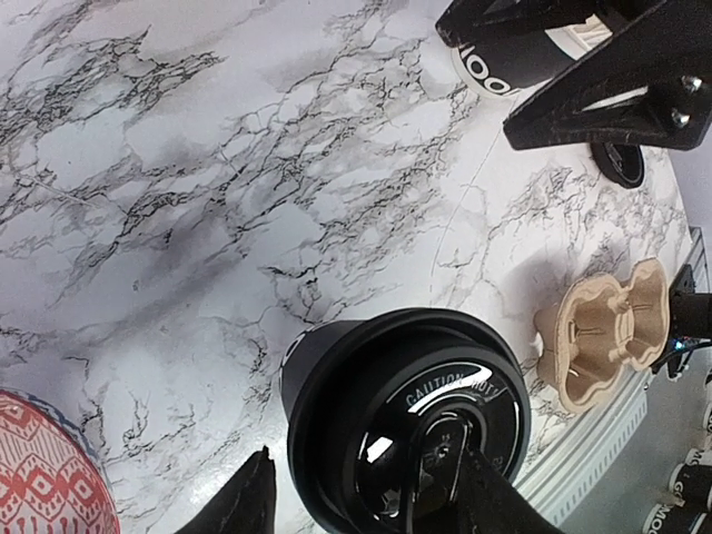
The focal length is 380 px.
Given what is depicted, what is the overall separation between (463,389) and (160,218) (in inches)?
6.76

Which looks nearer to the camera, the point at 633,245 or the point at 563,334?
the point at 563,334

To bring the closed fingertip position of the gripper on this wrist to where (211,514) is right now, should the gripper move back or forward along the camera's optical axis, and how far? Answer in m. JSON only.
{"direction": "back", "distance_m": 0.032}

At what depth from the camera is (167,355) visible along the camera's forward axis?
0.596 ft

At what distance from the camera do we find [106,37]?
0.164 metres

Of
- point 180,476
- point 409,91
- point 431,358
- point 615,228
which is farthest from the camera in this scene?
point 615,228

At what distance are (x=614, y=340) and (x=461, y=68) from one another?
0.259 meters

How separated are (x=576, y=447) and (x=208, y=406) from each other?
0.344 meters

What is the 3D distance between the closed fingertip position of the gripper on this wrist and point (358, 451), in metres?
0.006

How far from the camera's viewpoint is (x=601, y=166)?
0.321 meters

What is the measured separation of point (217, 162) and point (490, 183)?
19.2 centimetres

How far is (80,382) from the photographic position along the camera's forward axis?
6.33 inches

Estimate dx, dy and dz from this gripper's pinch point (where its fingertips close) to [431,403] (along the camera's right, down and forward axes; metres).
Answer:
(0.018, -0.017, 0.007)

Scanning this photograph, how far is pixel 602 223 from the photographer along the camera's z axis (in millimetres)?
327

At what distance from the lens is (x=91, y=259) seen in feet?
0.546

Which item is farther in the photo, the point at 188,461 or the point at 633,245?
the point at 633,245

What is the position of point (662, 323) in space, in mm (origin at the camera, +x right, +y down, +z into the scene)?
(322, 52, 313)

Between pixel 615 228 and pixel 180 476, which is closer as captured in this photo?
pixel 180 476

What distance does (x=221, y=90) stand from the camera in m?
0.195

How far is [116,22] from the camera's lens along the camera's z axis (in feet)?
0.545

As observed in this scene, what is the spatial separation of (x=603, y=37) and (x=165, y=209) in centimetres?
27.3

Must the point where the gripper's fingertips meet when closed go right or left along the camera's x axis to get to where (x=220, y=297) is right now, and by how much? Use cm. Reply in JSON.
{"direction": "left", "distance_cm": 7.8}

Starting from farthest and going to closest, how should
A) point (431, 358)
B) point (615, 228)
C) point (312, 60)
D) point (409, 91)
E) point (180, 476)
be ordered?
point (615, 228)
point (409, 91)
point (312, 60)
point (180, 476)
point (431, 358)

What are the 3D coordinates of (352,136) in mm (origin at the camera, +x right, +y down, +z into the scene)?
(-7, -87, 226)

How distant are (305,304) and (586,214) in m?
0.280

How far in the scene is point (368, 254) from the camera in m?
0.228

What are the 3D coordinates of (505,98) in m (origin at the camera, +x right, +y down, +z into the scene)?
(0.121, -0.150, 0.280)
